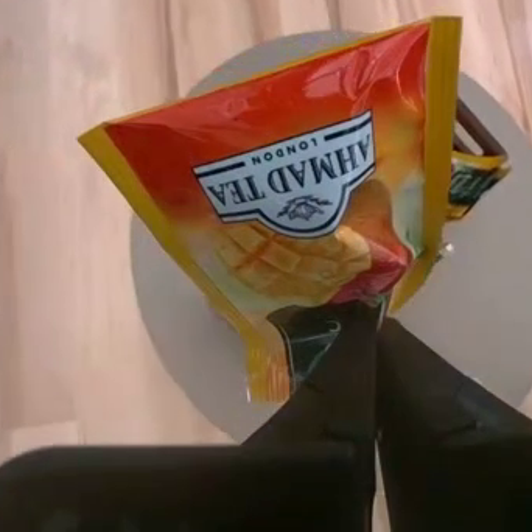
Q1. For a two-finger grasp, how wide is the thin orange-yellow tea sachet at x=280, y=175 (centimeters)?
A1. 6.4 cm

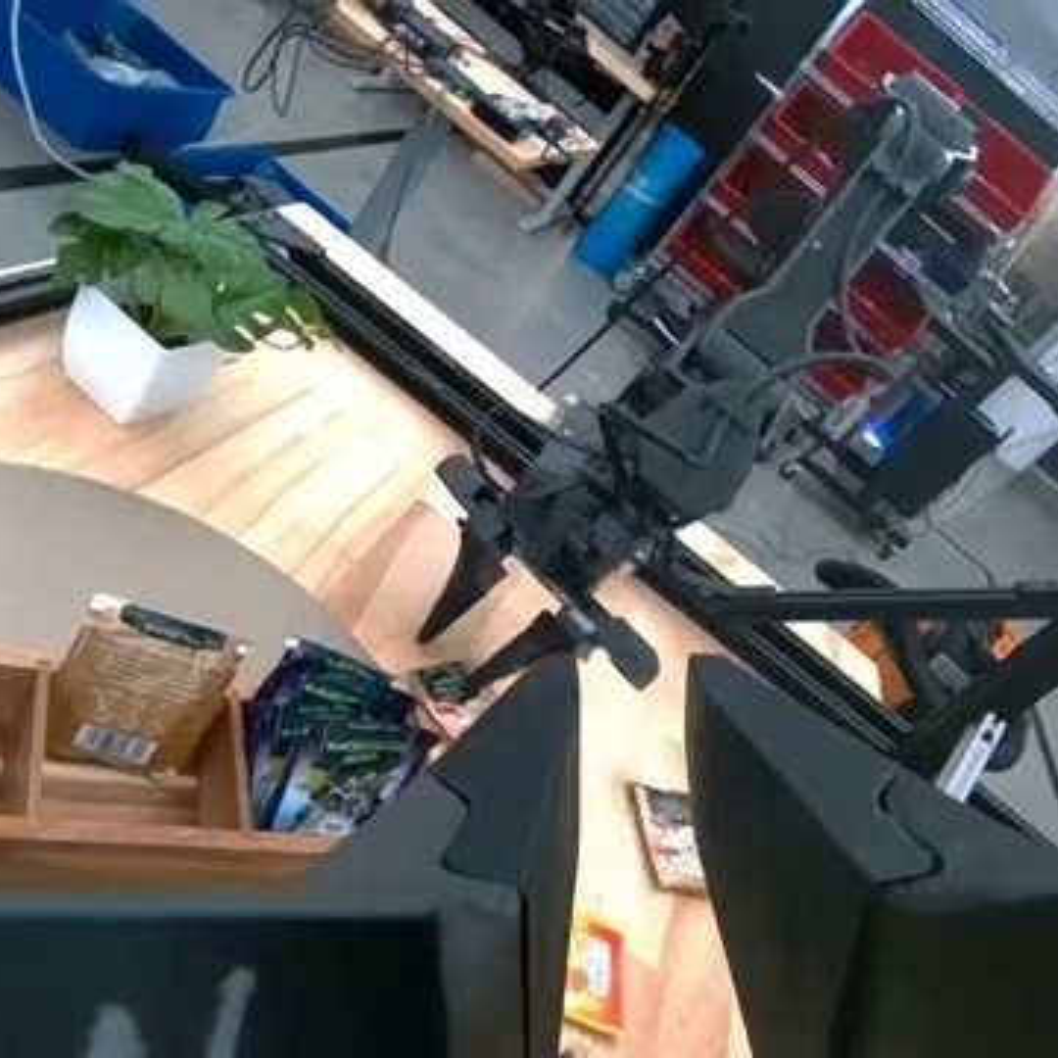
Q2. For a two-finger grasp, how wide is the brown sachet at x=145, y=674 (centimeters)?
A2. 6.5 cm

